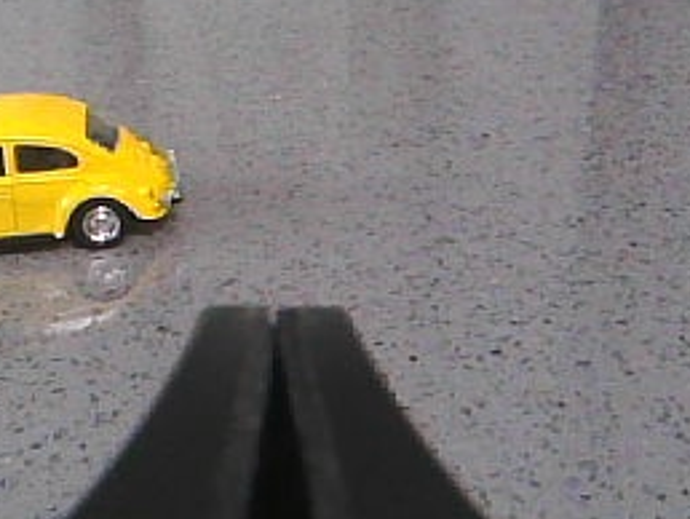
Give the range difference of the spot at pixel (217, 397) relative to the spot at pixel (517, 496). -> approx. -20.7 centimeters
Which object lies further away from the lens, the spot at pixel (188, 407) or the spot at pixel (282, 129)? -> the spot at pixel (282, 129)
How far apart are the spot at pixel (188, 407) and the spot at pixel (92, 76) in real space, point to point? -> approx. 45.1 centimeters
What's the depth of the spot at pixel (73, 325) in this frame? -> approx. 36.7 centimeters
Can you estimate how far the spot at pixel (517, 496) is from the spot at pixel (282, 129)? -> approx. 20.8 centimeters
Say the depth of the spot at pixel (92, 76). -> approx. 52.9 centimeters
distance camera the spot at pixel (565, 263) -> approx. 39.2 centimeters
